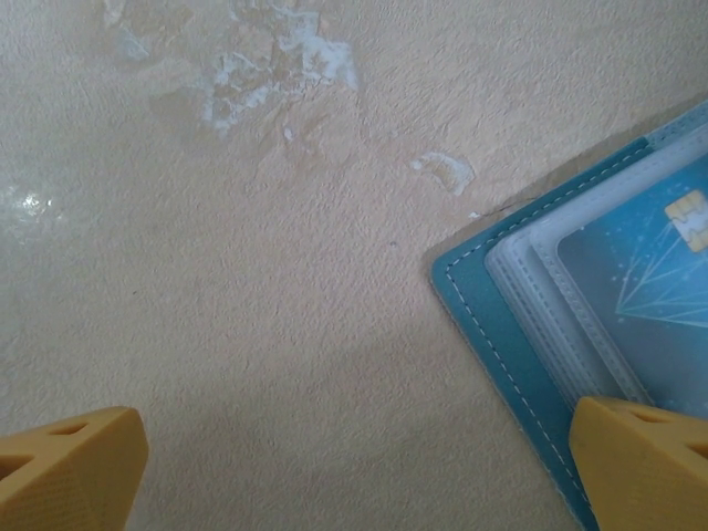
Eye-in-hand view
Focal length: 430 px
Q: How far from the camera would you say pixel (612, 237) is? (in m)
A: 0.091 m
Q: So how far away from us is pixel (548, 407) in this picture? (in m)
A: 0.094 m
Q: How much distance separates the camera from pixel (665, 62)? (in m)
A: 0.105 m
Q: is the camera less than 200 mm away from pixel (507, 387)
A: yes
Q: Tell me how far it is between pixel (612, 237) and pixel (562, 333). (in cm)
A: 2.3 cm
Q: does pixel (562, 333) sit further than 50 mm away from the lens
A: yes
